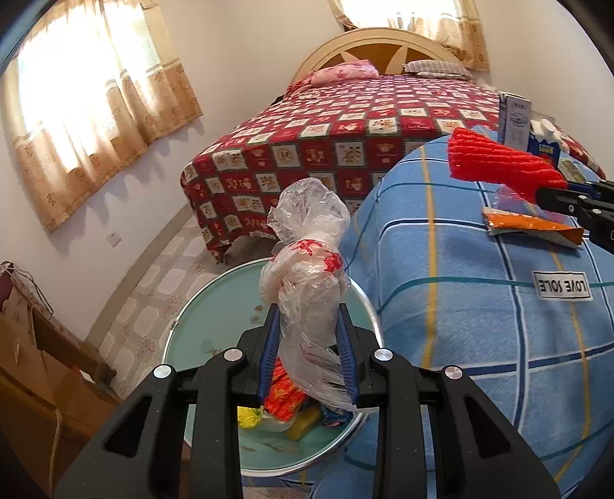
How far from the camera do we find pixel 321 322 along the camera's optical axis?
111 millimetres

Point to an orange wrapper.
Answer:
(533, 227)

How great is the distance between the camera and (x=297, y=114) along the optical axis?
86.8 centimetres

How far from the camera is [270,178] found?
30.09 inches

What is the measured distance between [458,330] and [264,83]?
2.927 meters

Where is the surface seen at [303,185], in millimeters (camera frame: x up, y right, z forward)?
(45, -2, 156)

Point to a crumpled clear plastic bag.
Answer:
(307, 269)

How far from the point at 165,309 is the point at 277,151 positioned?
1.020 meters

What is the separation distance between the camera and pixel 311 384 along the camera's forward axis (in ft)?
0.382

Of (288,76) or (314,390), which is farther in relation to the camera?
(288,76)

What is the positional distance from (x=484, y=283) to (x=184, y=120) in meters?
2.089

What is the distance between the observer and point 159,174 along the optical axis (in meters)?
1.455

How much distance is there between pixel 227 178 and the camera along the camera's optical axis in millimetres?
818

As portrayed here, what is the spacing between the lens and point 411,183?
0.914 ft

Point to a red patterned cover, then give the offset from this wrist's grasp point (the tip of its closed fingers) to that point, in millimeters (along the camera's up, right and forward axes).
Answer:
[345, 131], offset (363, 105, 444)

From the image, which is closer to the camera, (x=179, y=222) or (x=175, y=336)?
(x=175, y=336)

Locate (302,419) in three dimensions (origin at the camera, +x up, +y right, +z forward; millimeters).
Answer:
(-239, -6, 278)

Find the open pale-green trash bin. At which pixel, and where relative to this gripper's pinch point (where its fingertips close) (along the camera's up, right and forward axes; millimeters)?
(203, 307), offset (-31, -123, 128)

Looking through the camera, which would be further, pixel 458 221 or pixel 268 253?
pixel 268 253

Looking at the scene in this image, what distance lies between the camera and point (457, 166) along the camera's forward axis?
14.8 centimetres

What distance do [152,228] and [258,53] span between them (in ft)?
7.201
